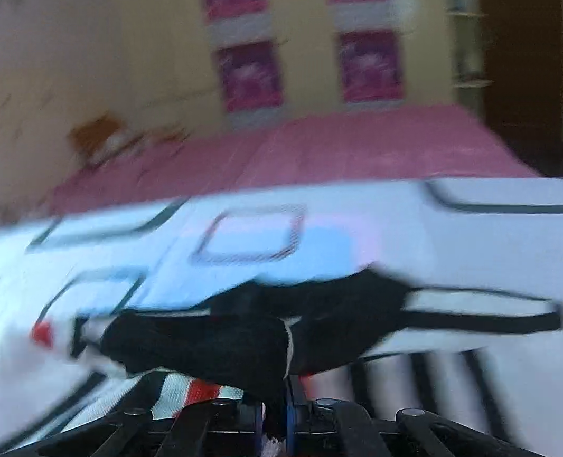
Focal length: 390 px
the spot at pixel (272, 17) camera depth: 2.19 m
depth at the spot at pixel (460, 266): 0.31 m
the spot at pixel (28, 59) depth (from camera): 1.46 m
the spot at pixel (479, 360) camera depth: 0.21 m
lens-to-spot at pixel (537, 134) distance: 2.70 m
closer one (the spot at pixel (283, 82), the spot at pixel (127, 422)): the spot at pixel (127, 422)
